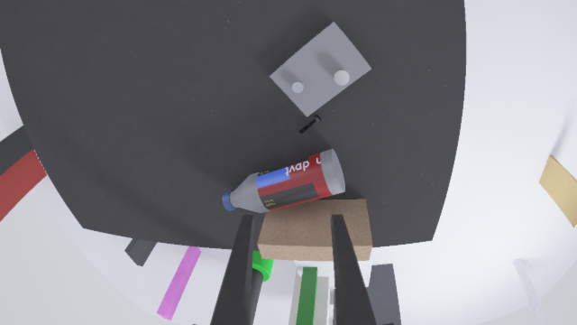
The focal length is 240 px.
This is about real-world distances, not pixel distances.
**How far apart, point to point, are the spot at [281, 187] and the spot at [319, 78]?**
13.9 cm

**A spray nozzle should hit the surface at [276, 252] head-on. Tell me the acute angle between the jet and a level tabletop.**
90°

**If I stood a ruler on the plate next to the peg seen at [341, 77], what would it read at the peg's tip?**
1.3 cm

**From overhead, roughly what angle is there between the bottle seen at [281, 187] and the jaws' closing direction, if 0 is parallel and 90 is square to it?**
24°

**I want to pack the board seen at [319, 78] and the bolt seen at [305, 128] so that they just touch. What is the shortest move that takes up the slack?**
0.7 cm

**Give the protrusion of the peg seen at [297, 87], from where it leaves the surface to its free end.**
1.0 cm

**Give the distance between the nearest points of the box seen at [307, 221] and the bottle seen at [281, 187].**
0.9 cm

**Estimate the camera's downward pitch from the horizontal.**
56°

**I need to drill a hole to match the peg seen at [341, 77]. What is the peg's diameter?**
1.7 cm

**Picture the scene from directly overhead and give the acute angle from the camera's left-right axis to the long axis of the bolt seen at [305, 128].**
46°

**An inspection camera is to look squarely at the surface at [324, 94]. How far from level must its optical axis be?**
90°

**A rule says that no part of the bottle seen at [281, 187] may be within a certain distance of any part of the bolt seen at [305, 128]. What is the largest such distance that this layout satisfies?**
3.0 cm

